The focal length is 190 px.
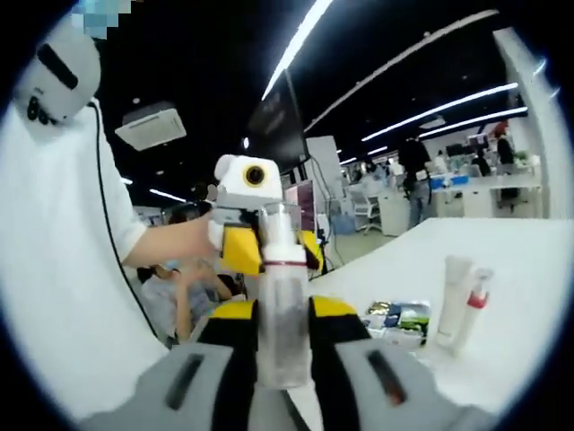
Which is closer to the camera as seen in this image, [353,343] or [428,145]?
[353,343]

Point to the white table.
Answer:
(528, 269)

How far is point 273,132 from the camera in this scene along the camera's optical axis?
68.8 centimetres

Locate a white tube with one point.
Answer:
(451, 287)

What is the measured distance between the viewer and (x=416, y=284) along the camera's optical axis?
0.429m

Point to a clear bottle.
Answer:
(282, 269)

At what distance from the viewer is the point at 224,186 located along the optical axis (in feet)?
0.672

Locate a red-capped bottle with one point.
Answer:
(476, 305)

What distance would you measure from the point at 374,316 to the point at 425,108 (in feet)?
16.920

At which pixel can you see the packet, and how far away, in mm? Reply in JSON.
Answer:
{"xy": [399, 318], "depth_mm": 329}

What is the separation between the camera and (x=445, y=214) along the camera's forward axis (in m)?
2.402

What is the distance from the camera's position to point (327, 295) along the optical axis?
1.805 feet

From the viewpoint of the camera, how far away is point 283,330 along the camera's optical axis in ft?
0.290

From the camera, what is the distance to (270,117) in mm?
689

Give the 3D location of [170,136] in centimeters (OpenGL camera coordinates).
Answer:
(-184.4, 126.4, -243.9)

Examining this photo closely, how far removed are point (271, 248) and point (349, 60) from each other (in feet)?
9.955

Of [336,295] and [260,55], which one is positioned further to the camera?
[260,55]

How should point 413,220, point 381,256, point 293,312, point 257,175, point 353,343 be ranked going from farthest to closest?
point 413,220, point 381,256, point 257,175, point 293,312, point 353,343

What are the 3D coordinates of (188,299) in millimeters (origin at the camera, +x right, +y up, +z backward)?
(-434, -383, -706)

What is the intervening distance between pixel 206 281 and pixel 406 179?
8.020 feet

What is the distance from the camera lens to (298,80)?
7.948 feet

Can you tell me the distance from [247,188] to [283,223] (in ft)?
0.358
